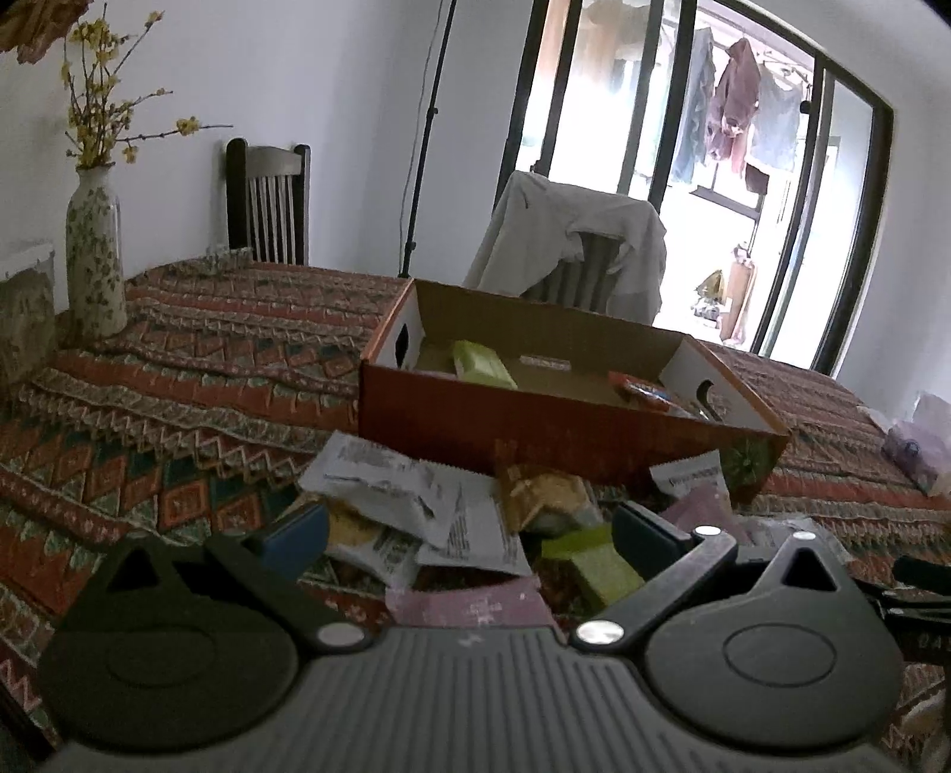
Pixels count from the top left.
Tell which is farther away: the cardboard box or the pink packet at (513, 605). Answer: The cardboard box.
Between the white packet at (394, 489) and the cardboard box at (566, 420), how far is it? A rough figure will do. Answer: Approx. 12 cm.
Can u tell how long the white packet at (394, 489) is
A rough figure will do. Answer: Approx. 8 cm.
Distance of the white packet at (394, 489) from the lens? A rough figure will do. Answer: Approx. 22 cm.
